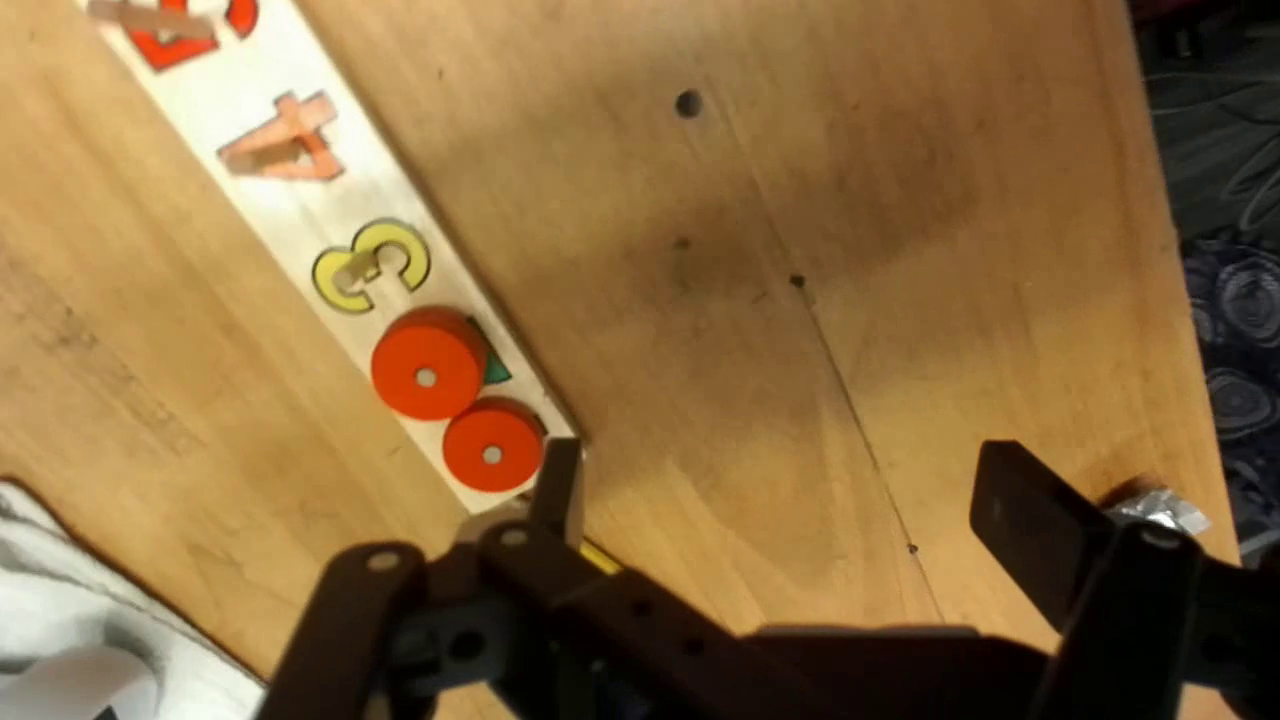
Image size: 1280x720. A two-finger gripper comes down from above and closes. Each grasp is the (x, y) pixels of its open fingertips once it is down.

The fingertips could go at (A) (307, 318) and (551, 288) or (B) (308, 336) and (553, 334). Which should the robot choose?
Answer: B

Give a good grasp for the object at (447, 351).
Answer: [[425, 266], [442, 438]]

